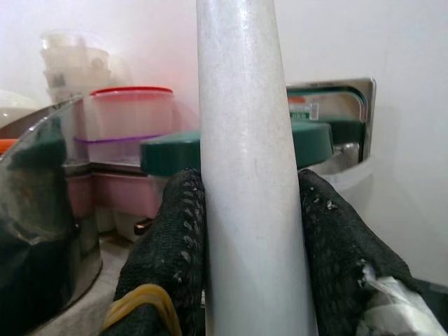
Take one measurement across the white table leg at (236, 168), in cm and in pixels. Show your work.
Real span ≈ 2.8 cm
Opposite edges: (202, 171), (295, 165)
Apparent span = √((295 − 202)² + (171 − 165)²) = 93 px
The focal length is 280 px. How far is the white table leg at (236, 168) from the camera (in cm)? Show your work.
Depth = focal length × real span ÷ apparent span = 280 × 2.8 ÷ 93 = 8.4 cm
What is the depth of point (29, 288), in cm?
39.9
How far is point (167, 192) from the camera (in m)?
0.080
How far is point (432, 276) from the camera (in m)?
0.473
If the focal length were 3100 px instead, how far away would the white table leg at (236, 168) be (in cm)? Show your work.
Depth = focal length × real span ÷ apparent span = 3100 × 2.8 ÷ 93 = 93.3 cm
